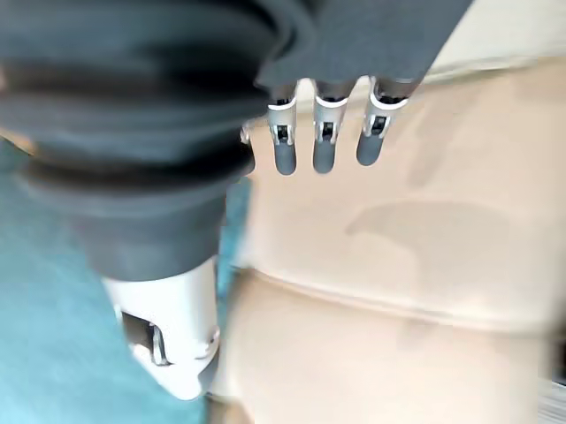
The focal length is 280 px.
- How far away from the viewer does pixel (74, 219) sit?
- approximately 4.6 cm
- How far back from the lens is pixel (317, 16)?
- approximately 5.3 cm
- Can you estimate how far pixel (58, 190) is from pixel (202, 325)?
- approximately 4.4 cm
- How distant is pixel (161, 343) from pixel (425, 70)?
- approximately 9.3 cm
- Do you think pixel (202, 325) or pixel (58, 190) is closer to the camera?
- pixel (58, 190)
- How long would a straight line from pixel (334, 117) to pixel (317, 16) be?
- approximately 9.0 cm
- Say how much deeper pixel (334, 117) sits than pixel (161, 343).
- approximately 7.1 cm
